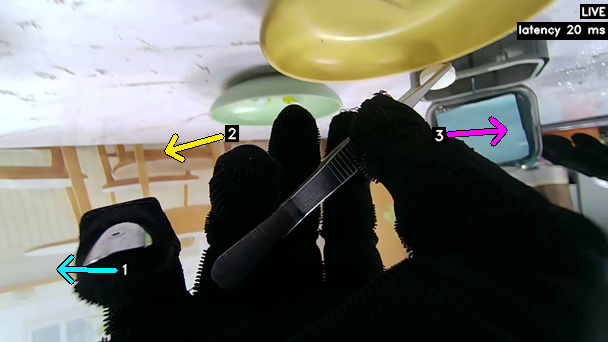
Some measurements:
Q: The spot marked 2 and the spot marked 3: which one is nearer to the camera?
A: It looks like the spot marked 3 is nearer.
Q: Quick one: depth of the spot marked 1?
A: I'd estimate 431 mm.
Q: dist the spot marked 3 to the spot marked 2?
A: roughly 474 mm
